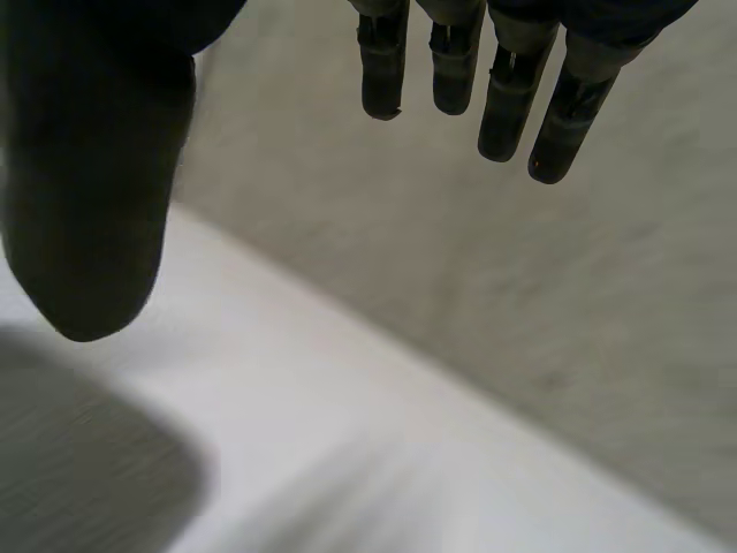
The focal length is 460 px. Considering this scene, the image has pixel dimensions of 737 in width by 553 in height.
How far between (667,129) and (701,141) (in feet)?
0.123

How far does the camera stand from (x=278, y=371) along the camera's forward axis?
48.5cm

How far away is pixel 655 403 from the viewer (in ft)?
1.797

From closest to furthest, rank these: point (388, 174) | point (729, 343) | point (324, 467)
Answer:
point (324, 467) < point (729, 343) < point (388, 174)

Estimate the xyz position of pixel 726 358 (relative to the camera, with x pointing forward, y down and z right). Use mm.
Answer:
(514, 99, 413)

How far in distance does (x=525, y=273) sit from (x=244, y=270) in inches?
16.52

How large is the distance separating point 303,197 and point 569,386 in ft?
1.621

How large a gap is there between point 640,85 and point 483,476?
483mm

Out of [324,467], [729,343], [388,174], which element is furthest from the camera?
[388,174]

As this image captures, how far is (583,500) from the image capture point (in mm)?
490

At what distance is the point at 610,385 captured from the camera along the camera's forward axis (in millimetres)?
570

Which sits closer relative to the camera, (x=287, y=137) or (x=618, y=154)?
(x=618, y=154)

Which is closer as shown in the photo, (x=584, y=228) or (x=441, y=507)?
(x=441, y=507)

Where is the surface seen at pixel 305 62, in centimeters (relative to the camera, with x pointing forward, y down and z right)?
(74.8, -34.7, -9.7)

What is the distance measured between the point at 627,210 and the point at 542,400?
267 mm

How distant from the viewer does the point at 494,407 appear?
24.50 inches

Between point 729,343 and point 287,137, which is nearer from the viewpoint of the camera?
point 729,343

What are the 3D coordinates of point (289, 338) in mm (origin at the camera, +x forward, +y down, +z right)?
(568, 82, -93)

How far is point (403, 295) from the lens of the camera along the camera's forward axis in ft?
2.269

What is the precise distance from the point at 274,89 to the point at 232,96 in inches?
3.89

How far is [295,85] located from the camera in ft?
2.495

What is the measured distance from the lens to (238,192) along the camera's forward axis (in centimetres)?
83.1

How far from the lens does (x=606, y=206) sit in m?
0.560
